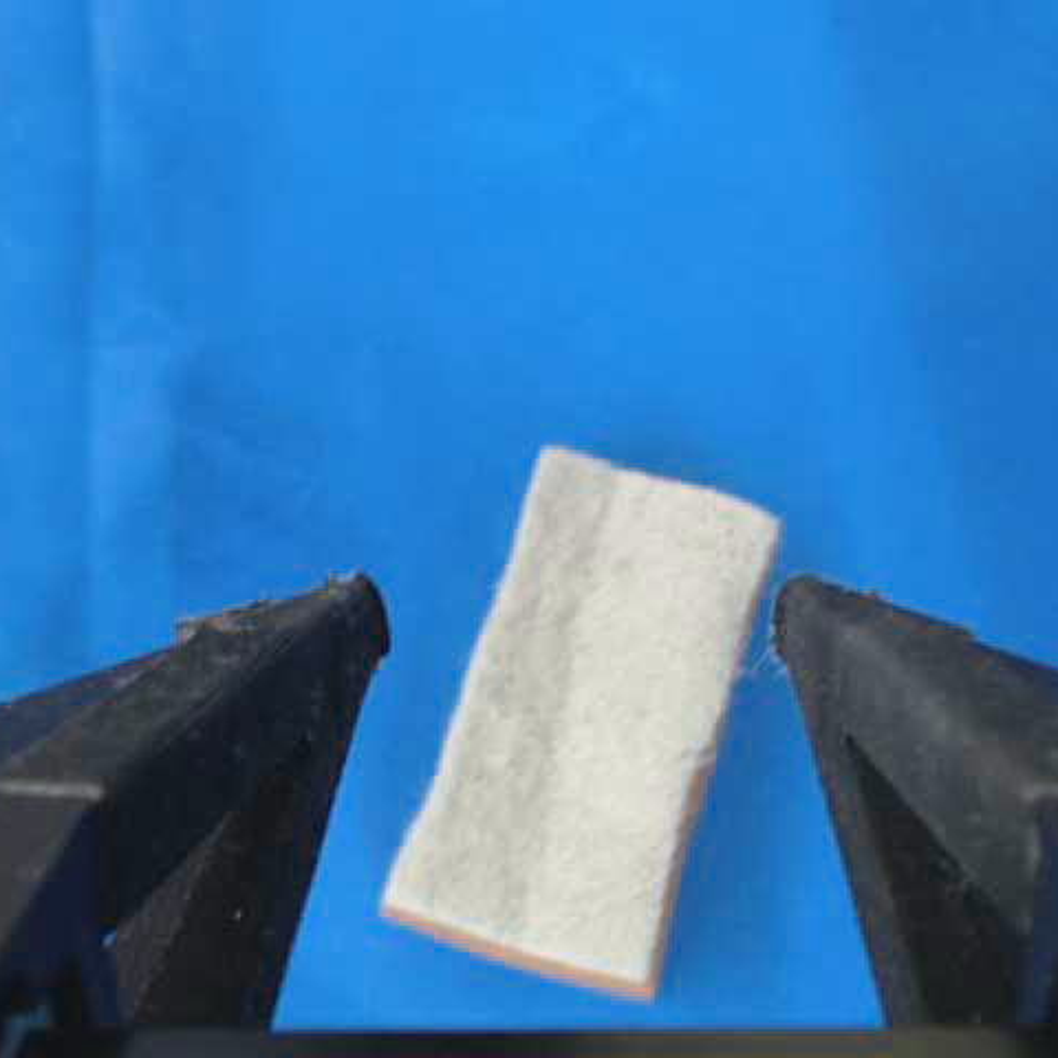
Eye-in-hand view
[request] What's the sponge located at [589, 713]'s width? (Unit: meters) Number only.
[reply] 0.054
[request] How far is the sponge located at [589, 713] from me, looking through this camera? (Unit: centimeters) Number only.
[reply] 30.2
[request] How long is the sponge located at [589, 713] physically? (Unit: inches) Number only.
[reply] 4.3
